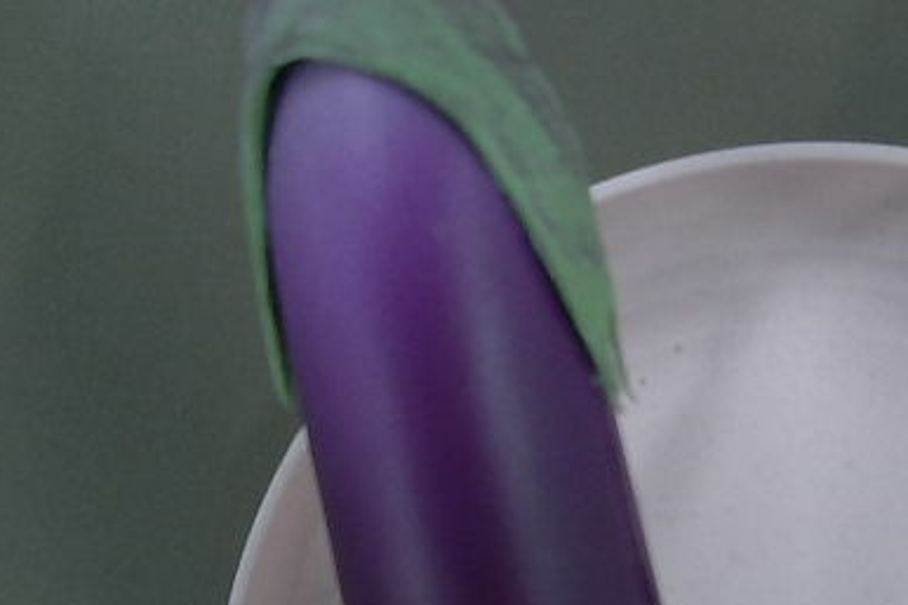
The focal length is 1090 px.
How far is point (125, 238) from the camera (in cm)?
22.8
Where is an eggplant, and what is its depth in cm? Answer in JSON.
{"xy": [438, 361], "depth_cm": 12.0}
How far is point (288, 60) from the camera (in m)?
0.127
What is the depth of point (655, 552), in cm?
20.9
